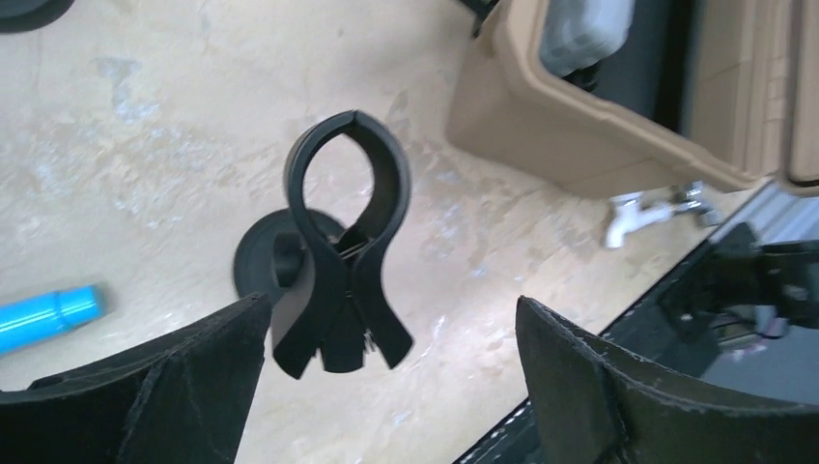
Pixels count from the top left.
How distant is the clip @ (311, 261) from the gripper fingertips? A rough figure will do.
0.03 m

